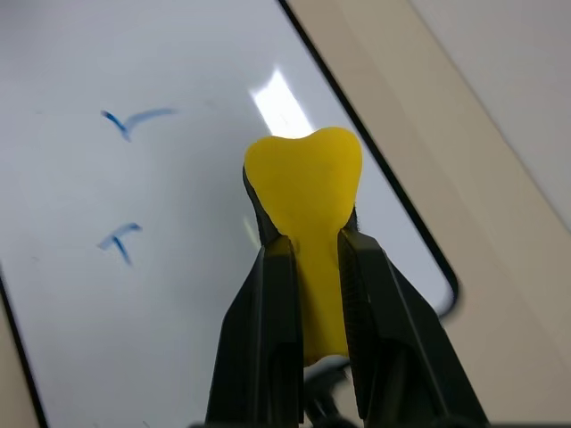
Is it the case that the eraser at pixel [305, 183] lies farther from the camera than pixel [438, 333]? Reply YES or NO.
YES.

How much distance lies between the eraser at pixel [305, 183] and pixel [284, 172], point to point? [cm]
About 0.7 cm.

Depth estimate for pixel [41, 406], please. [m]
About 0.179 m.

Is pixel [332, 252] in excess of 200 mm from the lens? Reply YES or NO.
NO.

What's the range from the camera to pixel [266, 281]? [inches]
About 2.9 in.

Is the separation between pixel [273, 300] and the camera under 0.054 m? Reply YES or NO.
NO.

